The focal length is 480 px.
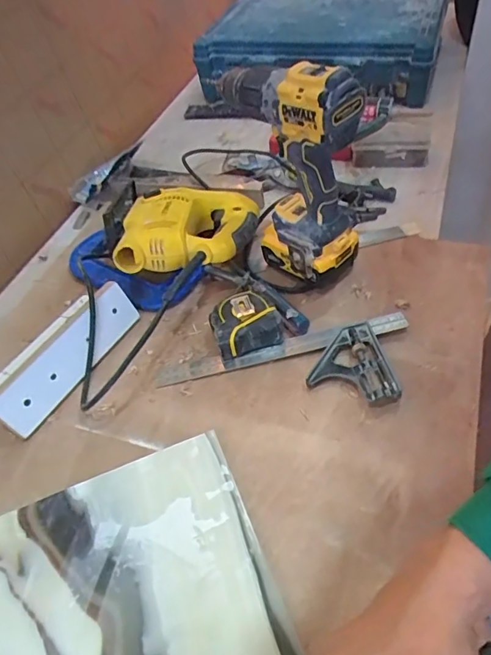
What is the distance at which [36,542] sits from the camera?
1.487 feet

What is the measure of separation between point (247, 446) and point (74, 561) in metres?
0.193

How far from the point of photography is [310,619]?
1.305ft

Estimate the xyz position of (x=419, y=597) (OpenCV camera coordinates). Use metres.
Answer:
(0.099, 0.153, 0.275)

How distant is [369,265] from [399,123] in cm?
35.0

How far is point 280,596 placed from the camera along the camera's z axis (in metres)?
0.410

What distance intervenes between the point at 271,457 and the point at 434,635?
0.248 metres

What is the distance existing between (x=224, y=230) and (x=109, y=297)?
173 millimetres

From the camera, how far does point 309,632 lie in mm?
391

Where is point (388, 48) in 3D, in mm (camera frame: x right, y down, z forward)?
(276, -539, 935)

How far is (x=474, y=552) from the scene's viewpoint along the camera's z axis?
0.280 meters

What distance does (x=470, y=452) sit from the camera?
1.582 ft

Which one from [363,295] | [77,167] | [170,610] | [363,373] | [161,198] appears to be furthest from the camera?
[77,167]

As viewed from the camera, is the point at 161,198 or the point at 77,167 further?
the point at 77,167

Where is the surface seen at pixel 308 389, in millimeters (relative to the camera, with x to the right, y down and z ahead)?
(71, 70, 549)

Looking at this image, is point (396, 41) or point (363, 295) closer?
point (363, 295)

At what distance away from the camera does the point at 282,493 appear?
471mm

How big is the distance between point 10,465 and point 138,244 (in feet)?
0.961

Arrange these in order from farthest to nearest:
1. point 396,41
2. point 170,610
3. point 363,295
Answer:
1. point 396,41
2. point 363,295
3. point 170,610

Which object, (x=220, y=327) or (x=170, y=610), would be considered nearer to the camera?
(x=170, y=610)

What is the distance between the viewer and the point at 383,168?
861 millimetres

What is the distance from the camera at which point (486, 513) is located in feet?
0.953

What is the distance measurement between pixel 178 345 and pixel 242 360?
9.2 centimetres
